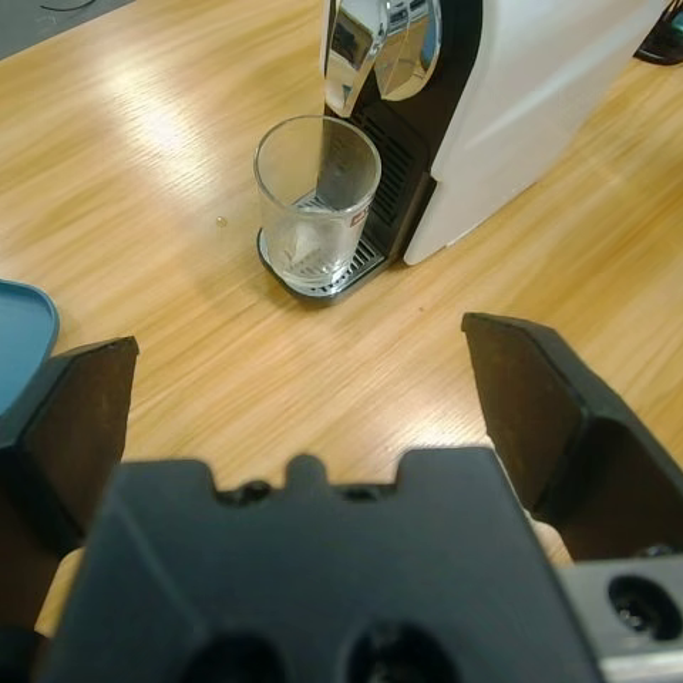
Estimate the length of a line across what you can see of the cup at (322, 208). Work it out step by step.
Real size ≈ 10.4 cm
Endpoints: (310, 116), (333, 284)
Apparent size = √((333 − 310)² + (284 − 116)²) = 170 px
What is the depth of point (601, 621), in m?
0.04
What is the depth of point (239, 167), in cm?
37.2
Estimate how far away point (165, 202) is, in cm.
35.6
